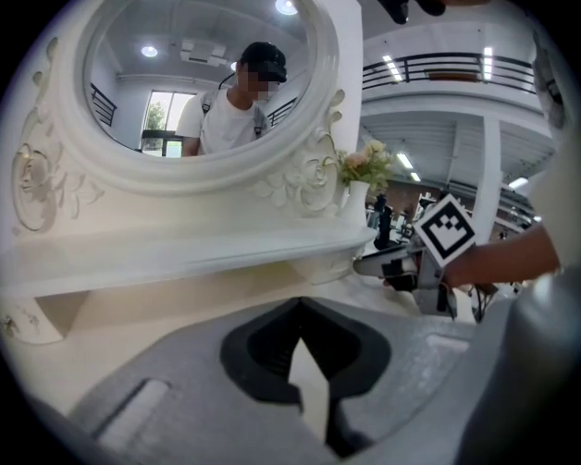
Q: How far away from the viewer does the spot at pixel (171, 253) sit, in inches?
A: 4.5in.
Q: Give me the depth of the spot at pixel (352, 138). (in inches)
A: 14.2in.
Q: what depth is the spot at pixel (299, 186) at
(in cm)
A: 27.2cm.
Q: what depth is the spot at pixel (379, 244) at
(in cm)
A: 259.0cm.
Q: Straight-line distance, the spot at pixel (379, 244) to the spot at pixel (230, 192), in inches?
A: 121.5in.
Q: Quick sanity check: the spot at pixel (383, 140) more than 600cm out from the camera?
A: No.
